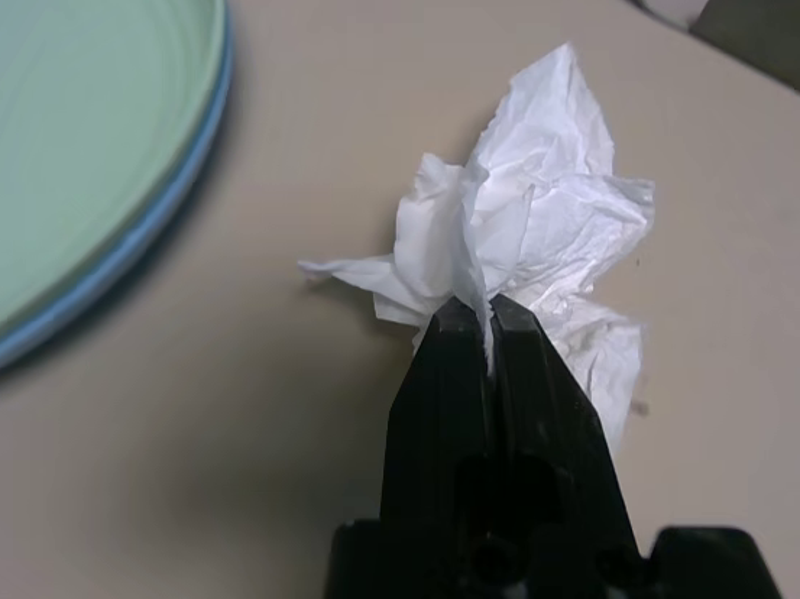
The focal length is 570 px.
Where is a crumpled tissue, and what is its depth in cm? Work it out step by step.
Pixel: (540, 230)
Edges: (432, 155), (632, 385)
Size in pixels = √((632 - 432)² + (385 - 155)²) = 305 px
Real size ≈ 7.1 cm
Depth = focal length · real size / size in pixels = 570 · 7.1 / 305 = 13.3 cm
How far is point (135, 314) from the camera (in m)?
0.143
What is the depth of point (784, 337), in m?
0.148
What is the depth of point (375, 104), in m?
0.176
